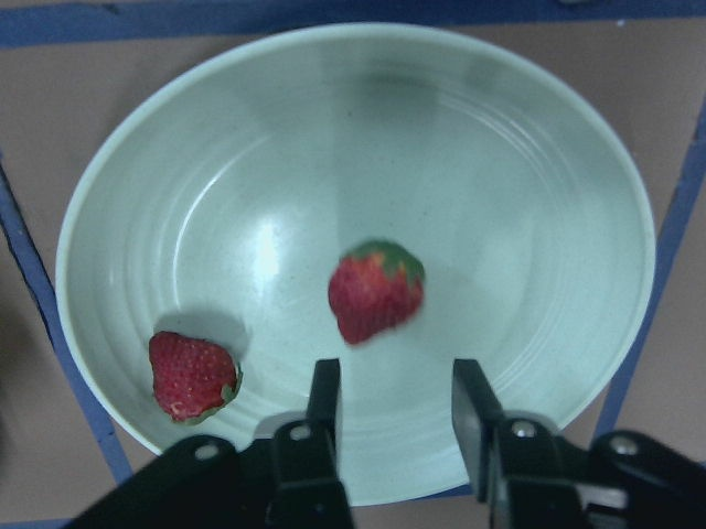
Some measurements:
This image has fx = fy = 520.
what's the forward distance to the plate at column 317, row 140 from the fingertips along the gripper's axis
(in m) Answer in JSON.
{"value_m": 0.012}
